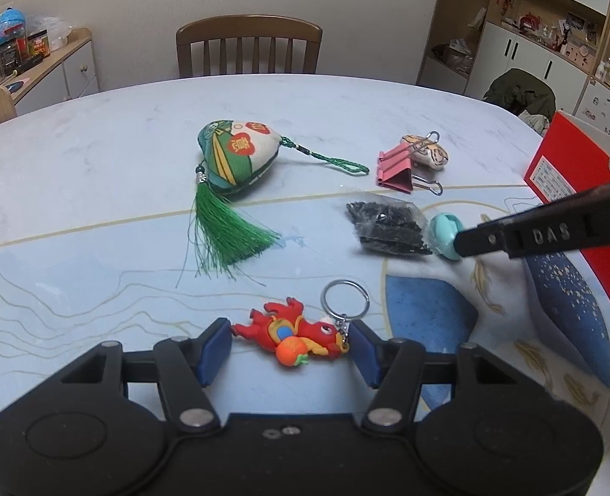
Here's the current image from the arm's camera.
Query: Is pixel (64, 327) more remote from the camera than pixel (154, 126)? Return a boolean.
Result: False
Query: Which of these is closer to the viewer: pixel (92, 46) or pixel (133, 190)?
Result: Pixel (133, 190).
Query: Next: pixel (477, 245) or pixel (436, 226), which is closer to the camera?
Result: Pixel (477, 245).
Query: Tell me how far it is between pixel (154, 126) and pixel (477, 245). A rough figure will do. Write numbers in words.
Result: Thirteen inches.
Query: I need the actual distance from pixel (133, 190) to pixel (436, 226), not the on-screen one. A rough figure will do. Write numbers in words.
Result: Nine inches.
Query: how about pixel (53, 252), is it farther than 5 inches from the camera
Return a boolean.
Result: True
Query: Pixel (92, 46) is how far from pixel (64, 327)? A rough figure will do. Write numbers in words.
Result: Forty-two inches.
